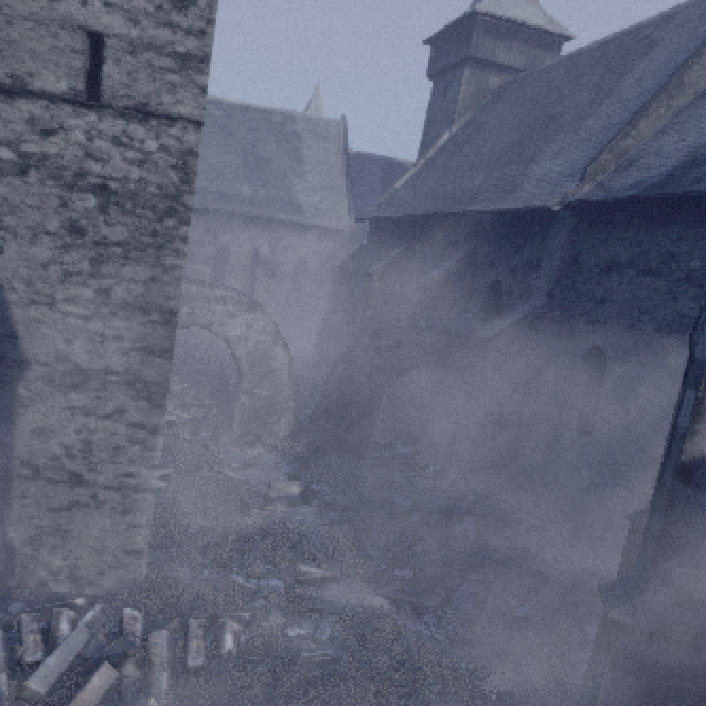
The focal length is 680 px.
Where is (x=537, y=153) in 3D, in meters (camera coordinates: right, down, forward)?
(4.91, -5.46, 20.38)

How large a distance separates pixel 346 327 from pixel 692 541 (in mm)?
23592

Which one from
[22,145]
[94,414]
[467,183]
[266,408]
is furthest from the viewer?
[467,183]

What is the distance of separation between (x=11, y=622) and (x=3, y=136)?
589cm

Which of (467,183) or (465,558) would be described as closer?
(465,558)

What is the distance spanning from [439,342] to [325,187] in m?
22.3

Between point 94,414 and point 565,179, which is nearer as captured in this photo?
point 94,414

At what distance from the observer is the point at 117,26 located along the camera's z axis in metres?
8.01

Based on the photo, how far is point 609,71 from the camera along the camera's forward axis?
21142mm

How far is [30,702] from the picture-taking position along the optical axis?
625 centimetres

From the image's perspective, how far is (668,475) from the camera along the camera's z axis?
6576 mm

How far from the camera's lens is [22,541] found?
28.2ft

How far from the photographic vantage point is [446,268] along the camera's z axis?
2096cm

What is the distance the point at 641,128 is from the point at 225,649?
1491 cm

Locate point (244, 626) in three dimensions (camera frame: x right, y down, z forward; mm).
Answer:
(-1483, 3702, 8817)

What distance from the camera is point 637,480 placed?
46.5ft

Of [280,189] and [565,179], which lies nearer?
[565,179]

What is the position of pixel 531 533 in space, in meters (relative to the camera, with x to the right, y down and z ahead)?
(3.50, 3.72, 14.38)

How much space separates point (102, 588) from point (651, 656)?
22.3 feet

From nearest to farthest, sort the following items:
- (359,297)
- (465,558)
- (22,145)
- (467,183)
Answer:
(22,145) < (465,558) < (467,183) < (359,297)

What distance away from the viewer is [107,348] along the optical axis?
8569 mm

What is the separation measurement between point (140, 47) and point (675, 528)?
303 inches

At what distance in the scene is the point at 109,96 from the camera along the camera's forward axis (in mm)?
8103
